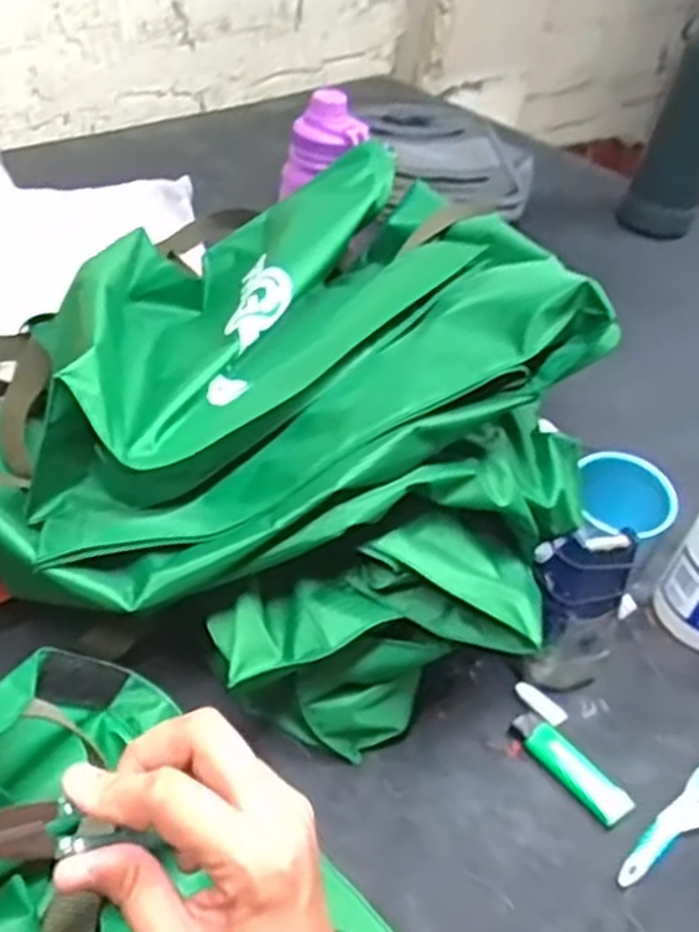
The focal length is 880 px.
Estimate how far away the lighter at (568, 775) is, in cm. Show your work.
Opposite edges: (517, 717), (623, 818)
True size ≈ 9.2 cm
Size in pixels = sqrt((623 - 517)^2 + (818 - 717)^2) = 146 px
Distance = focal length * true size / size in pixels = 880 * 9.2 / 146 = 55.5 cm
